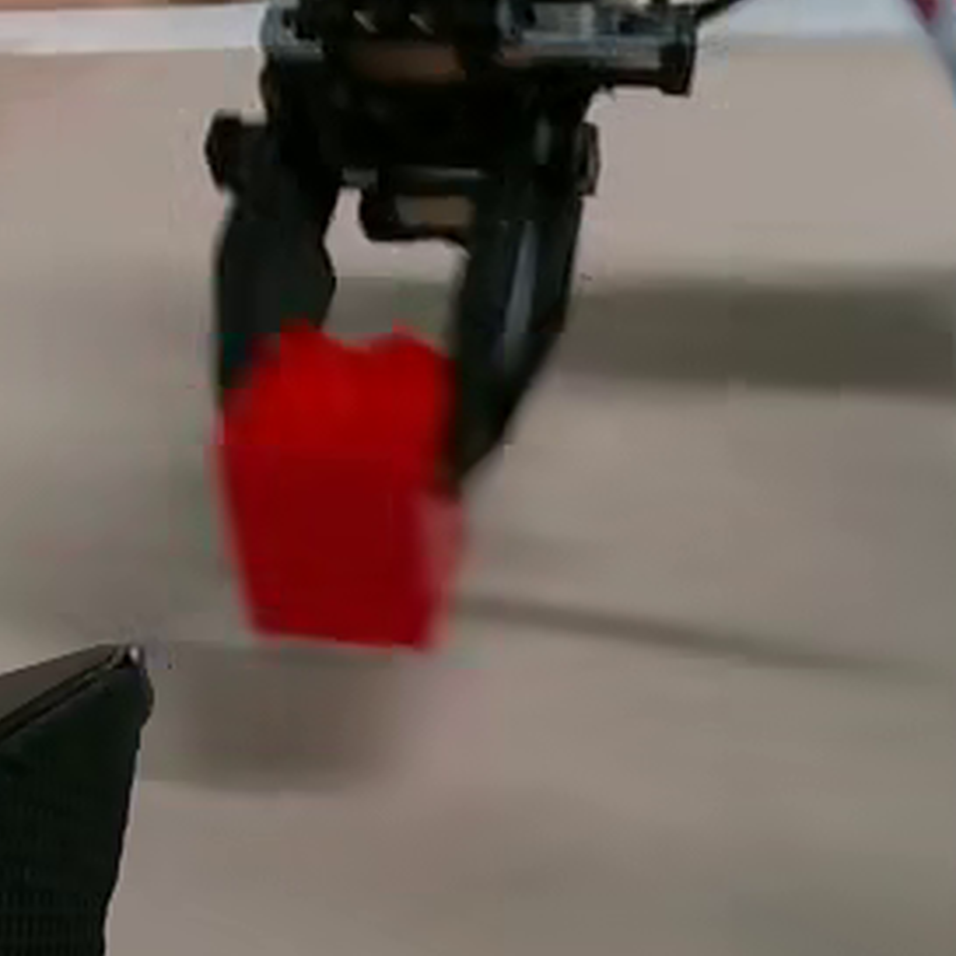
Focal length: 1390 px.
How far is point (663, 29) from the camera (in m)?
0.260
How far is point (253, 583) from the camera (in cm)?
22.2
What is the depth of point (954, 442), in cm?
31.6
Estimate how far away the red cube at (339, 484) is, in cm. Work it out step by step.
Actual size ≈ 4.9 cm
Edges: (339, 341), (339, 642)
Size in pixels = 642 - 341 = 301 px
Depth = focal length · actual size / size in pixels = 1390 · 4.9 / 301 = 22.6 cm
